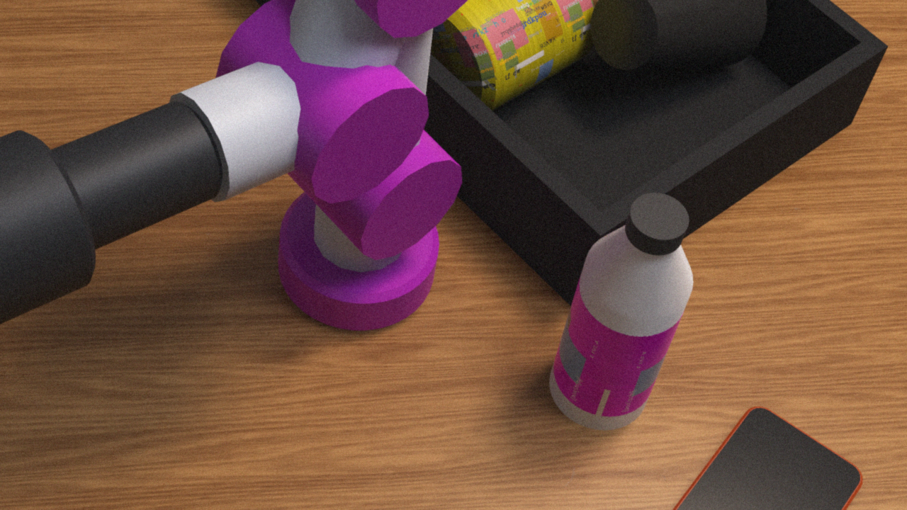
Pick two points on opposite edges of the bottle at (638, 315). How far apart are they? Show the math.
Actual span ≈ 5.6 cm
Edge pixels: (576, 291), (675, 330)
Span in pixels = √((675 - 576)² + (330 - 291)²) = 106 px
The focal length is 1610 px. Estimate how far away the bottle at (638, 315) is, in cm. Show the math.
Distance from the camera = focal length · actual span / span in pixels = 1610 · 5.6 / 106 = 85.1 cm
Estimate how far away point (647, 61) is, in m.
1.000
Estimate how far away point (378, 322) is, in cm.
93.2
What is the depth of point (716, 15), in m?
1.026
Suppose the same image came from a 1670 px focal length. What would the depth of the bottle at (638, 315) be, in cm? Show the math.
Distance from the camera = focal length · actual span / span in pixels = 1670 · 5.6 / 106 = 88.2 cm
